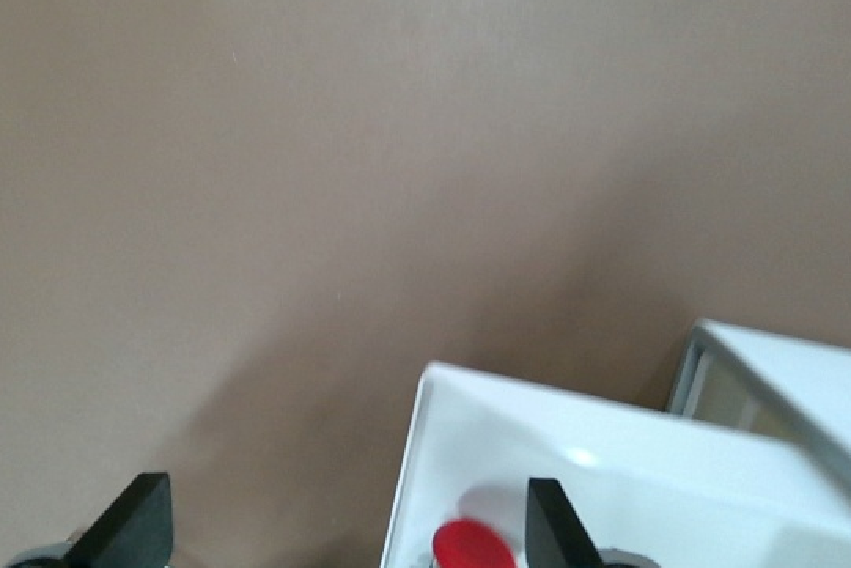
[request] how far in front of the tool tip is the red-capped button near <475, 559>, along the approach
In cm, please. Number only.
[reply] 8.3
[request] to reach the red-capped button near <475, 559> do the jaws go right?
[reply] Yes
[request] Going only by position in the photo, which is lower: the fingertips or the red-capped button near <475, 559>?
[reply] The red-capped button near <475, 559>
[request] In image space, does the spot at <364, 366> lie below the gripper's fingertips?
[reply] No
